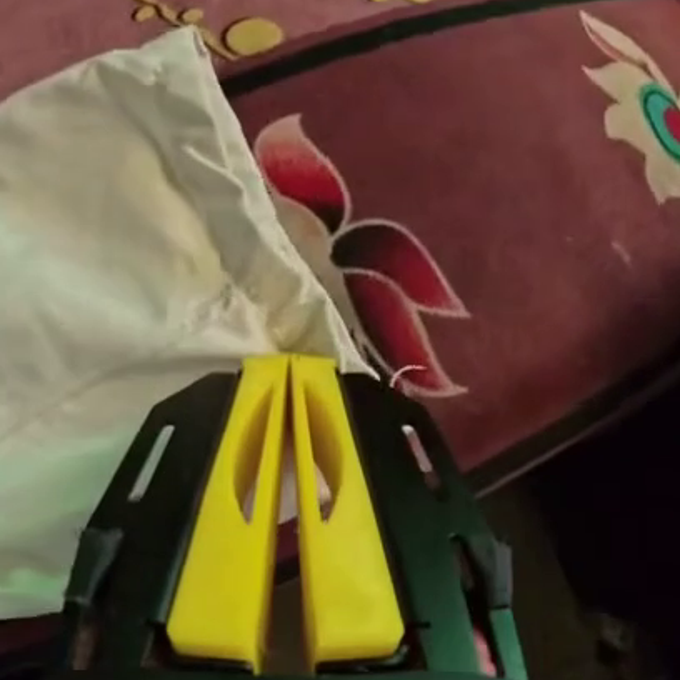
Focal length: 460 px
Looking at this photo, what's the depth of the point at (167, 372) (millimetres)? About 188 mm.
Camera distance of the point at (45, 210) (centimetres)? About 20.9 cm.
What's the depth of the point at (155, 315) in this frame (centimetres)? About 19.0 cm.
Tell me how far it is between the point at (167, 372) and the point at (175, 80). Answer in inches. About 5.8 in.
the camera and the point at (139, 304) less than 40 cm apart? Yes.
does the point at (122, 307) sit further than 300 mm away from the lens No.
